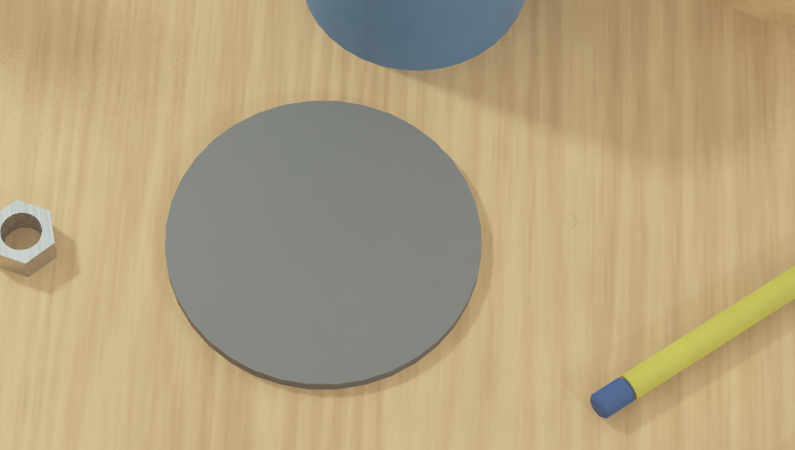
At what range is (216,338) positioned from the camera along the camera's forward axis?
854 millimetres

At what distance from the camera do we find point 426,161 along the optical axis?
0.88 metres

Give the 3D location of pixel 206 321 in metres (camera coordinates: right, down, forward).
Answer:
(-0.058, 0.029, 0.856)

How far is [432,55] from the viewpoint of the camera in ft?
2.93

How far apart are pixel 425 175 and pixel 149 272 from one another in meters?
0.09

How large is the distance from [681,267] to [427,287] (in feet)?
0.26

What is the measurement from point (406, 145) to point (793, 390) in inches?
5.63

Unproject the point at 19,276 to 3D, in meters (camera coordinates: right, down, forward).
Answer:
(-0.117, 0.016, 0.866)

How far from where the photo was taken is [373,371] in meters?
0.85

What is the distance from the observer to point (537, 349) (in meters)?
0.86

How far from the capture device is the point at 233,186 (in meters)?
0.88

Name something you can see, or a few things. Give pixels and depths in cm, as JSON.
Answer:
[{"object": "coaster", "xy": [322, 245], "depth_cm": 86.9}]

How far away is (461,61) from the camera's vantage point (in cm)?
90.3

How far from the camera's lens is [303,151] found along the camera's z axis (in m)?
0.88
